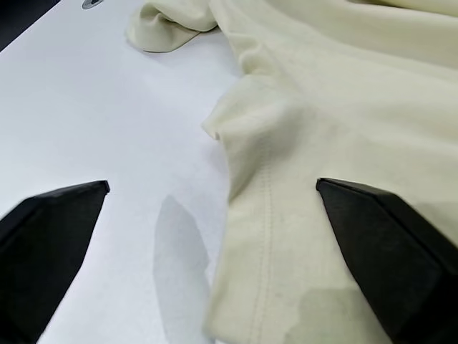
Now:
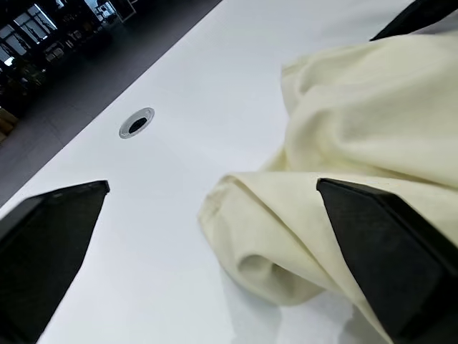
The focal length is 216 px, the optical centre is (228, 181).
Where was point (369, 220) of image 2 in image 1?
on the gripper
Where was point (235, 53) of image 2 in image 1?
out of view
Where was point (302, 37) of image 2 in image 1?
out of view
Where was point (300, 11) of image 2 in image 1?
out of view
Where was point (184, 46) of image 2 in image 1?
out of view
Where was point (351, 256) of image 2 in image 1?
on the gripper
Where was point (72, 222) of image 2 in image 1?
on the gripper
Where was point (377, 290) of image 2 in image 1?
on the gripper
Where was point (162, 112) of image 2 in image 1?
out of view
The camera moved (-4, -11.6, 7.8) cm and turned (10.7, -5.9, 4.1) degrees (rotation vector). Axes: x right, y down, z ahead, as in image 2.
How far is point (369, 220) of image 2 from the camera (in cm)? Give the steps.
In image 1: it moves with the camera, so can't triangulate
Depth ≈ 6.6 cm
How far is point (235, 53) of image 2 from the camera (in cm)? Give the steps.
In image 1: out of view, so can't triangulate
Depth ≈ 37.1 cm
